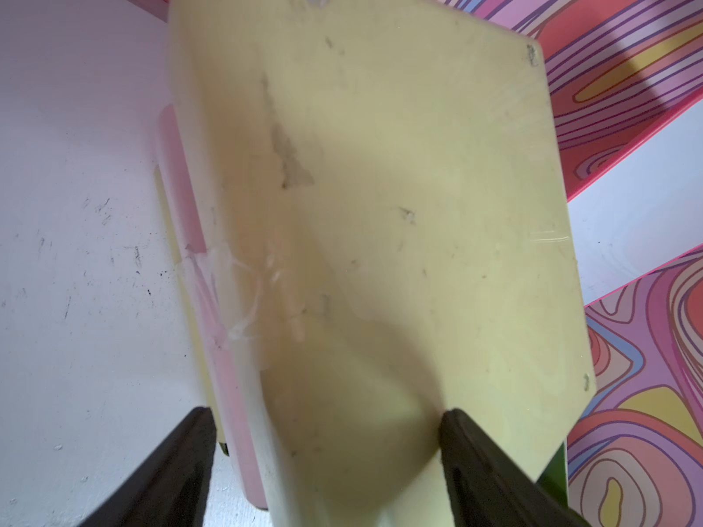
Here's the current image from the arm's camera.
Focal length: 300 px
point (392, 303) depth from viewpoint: 9 centimeters.
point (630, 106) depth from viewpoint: 38 centimeters.
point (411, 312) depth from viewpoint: 10 centimeters.
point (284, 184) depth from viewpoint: 7 centimeters.
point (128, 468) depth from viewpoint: 22 centimeters.
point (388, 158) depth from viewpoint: 9 centimeters.
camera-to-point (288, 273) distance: 7 centimeters.
